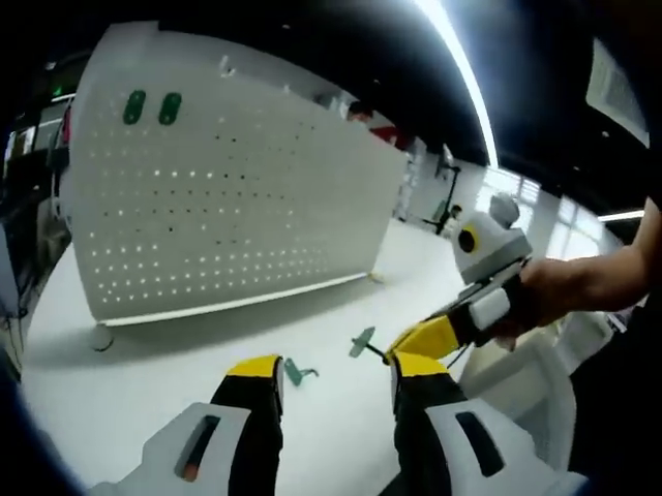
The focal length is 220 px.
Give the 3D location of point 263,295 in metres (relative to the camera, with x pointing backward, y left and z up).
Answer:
(-0.415, 0.140, -0.083)

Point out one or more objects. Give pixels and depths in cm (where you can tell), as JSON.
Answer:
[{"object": "pegboard", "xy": [228, 196], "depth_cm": 28.8}, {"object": "tabletop", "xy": [134, 382]}]

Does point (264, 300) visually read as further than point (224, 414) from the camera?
Yes

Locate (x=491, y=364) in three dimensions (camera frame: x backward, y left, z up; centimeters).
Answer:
(-27.5, -27.6, -19.5)

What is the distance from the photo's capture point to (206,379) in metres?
0.214

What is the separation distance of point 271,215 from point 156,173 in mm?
202

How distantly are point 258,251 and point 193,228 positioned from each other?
0.406 feet

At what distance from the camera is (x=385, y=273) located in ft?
2.340

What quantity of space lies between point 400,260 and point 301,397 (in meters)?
0.741

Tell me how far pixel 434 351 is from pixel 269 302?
1.162 feet

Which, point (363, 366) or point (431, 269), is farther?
point (431, 269)

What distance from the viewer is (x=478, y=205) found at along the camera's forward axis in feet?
14.320

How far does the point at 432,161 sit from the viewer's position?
4.611m

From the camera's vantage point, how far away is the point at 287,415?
8.13 inches

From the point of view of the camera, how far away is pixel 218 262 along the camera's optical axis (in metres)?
0.320

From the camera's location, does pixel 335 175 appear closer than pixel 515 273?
No

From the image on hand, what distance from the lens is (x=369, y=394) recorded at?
0.265 metres

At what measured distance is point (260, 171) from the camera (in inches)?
12.04
